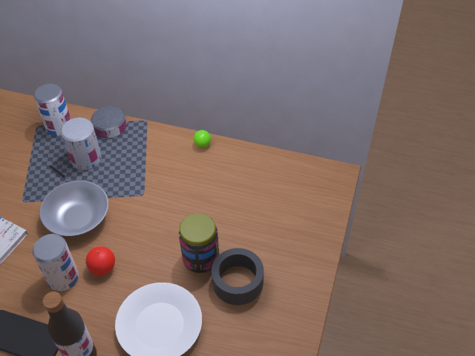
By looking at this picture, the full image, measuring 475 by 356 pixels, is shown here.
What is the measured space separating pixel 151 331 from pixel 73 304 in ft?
0.58

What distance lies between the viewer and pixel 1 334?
1.24 metres

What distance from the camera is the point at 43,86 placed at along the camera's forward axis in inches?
59.35

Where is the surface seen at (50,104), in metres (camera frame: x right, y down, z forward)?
(-0.440, -0.172, 1.484)

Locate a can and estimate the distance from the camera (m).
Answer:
[109, 122], 1.552 m

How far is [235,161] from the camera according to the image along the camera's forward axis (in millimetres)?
1514

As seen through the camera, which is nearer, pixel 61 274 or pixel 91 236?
pixel 61 274

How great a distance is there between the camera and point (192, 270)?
51.88 inches

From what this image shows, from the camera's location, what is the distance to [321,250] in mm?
1357

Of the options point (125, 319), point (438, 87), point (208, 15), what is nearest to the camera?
point (125, 319)

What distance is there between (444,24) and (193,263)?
94.30 inches

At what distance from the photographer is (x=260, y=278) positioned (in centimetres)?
126.2

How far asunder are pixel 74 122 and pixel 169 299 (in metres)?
0.47

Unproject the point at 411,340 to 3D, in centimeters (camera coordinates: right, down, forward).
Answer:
(59.1, 55.0, 214.4)

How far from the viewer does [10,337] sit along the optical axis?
48.57 inches

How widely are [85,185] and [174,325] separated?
0.40 m

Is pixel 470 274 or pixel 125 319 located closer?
pixel 125 319

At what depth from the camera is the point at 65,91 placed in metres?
2.08
